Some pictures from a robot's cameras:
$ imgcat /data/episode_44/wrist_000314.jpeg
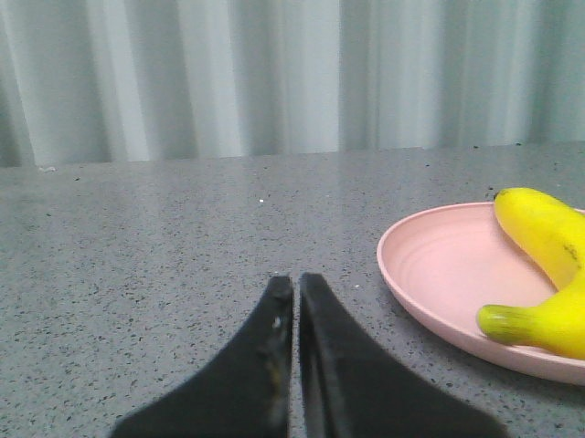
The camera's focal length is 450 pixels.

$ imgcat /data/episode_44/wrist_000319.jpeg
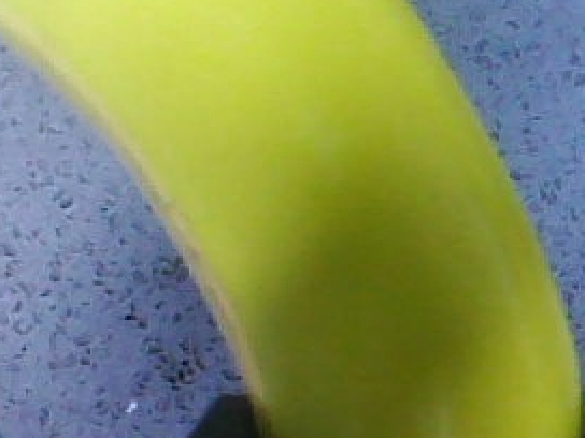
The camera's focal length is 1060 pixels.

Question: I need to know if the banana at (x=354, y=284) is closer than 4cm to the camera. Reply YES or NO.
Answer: NO

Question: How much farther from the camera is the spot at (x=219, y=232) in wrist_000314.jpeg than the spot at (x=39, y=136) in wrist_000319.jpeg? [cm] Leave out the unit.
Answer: 17.8

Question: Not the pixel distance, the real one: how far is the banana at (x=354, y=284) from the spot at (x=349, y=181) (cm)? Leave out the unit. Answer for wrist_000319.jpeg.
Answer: 0.9

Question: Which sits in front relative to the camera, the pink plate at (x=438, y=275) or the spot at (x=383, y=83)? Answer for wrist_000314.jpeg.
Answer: pink plate at (x=438, y=275)

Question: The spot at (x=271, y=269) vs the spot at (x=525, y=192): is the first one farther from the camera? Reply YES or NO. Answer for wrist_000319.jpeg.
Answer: NO

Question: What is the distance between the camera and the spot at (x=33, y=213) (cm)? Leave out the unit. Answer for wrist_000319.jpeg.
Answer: 24.2

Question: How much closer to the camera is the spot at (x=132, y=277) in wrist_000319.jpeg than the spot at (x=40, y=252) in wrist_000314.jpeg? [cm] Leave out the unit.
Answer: 16.1

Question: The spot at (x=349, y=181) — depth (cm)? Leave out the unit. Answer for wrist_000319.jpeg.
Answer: 8.8

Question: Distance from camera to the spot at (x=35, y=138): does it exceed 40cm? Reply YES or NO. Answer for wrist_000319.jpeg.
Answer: NO

